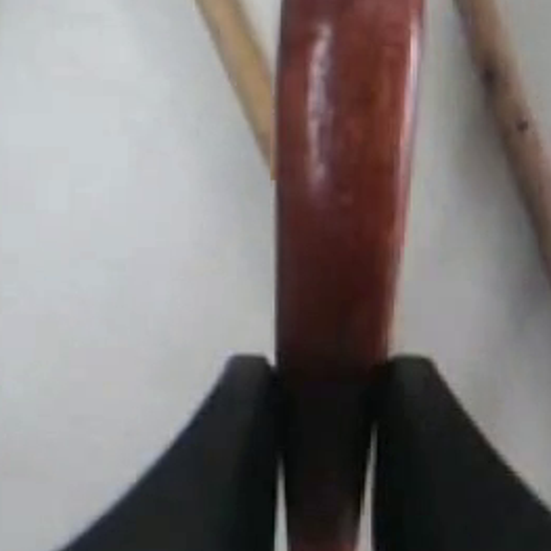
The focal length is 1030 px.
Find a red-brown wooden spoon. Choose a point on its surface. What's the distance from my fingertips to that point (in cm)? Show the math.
Where the fingertips would meet: pixel (315, 463), depth: about 12.0 cm
Red-brown wooden spoon: pixel (353, 5), depth: about 8.8 cm
Ahead = object depth - fingertip depth = 8.8 - 12.0 = -3.2 cm
Right of the fingertips: about 0.3 cm
Down from the fingertips: about -4.8 cm
Straight-line distance = sqrt(ahead^2 + right^2 + down^2) = sqrt((-3.2)^2 + 0.3^2 + (-4.8)^2) = 5.8 cm
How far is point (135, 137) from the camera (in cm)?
18.5
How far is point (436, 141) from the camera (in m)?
0.179
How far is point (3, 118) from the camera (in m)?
0.187
